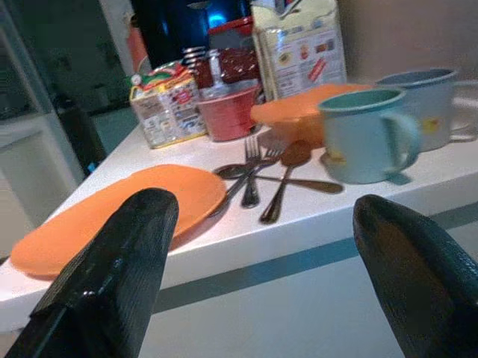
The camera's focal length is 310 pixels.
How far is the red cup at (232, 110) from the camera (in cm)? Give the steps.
Actual size: about 8.0 cm
Edges: (228, 95), (240, 137)
Apparent size = sqrt((240 - 228)^2 + (137 - 95)^2) = 44 px
Depth = focal length * actual size / apparent size = 310 * 8.0 / 44 = 56.4 cm
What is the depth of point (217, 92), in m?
0.662
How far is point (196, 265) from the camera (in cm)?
29.2
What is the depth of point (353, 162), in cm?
31.1
